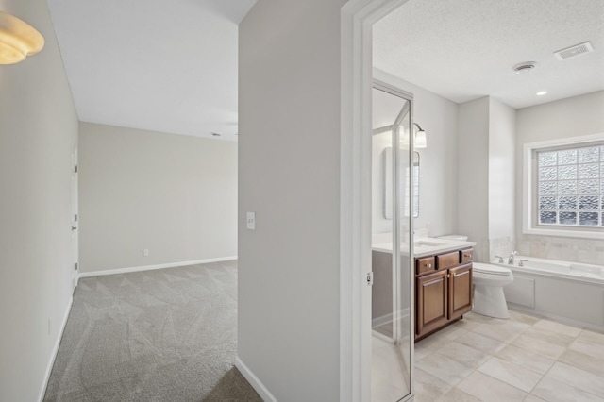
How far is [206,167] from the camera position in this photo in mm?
6426

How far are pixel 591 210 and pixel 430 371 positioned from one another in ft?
11.1

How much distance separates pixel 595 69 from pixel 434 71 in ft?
5.44

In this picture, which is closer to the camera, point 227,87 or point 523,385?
point 523,385

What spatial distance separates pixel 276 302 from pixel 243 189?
0.86 metres

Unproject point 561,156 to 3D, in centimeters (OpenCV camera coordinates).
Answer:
(356, -62, 425)

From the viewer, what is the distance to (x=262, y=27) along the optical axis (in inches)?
81.0

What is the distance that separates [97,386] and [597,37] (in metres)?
4.85

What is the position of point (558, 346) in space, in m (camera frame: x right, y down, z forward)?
(2.34, 1.33, 2.82)

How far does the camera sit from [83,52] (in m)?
2.84

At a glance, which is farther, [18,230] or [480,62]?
[480,62]

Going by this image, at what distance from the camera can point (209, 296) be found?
4184 mm

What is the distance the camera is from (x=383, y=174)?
1911 mm

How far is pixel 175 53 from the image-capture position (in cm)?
285

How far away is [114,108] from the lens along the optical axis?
450 cm

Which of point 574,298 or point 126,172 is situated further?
point 126,172

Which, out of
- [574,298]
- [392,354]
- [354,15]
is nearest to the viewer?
[354,15]

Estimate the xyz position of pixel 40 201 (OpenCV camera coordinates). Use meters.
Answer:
(-1.72, 0.00, 2.03)

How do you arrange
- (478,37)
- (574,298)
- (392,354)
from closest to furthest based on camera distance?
(392,354), (478,37), (574,298)

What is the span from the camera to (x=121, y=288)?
4.56 m

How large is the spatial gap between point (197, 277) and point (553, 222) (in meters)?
5.41

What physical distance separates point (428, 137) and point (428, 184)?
607 mm

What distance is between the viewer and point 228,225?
6.75 m
